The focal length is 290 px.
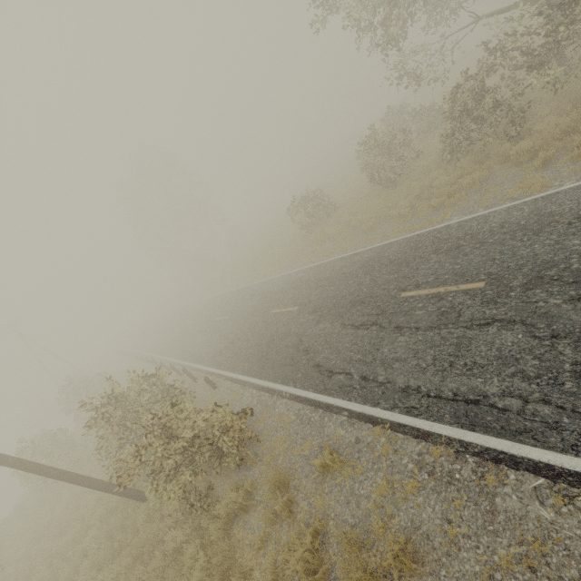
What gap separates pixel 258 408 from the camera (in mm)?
9648

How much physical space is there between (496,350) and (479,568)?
3.36 m

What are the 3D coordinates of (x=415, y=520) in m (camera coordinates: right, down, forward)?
(1.98, 3.66, 4.62)

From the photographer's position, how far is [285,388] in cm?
923

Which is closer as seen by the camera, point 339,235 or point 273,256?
point 339,235

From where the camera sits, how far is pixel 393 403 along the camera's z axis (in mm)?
6234

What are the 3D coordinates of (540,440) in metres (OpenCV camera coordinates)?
(3.62, 2.17, 4.20)

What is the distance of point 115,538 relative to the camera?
31.7 feet

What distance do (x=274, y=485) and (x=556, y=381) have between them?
6.02m

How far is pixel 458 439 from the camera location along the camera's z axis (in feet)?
16.2

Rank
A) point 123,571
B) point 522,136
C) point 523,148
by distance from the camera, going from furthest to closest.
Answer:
point 522,136 → point 523,148 → point 123,571

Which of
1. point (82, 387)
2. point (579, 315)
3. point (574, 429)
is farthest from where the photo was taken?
point (82, 387)

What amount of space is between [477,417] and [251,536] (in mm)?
5362

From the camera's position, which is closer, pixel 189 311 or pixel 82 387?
pixel 82 387

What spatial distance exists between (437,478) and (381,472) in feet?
3.37

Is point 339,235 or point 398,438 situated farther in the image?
point 339,235

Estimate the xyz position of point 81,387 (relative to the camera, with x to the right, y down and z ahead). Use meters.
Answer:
(-15.42, 7.12, 21.41)

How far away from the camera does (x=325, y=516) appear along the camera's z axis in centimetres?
559

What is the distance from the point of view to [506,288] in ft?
21.0

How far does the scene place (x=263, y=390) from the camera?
10.1 metres

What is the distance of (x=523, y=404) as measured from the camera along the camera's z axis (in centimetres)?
464
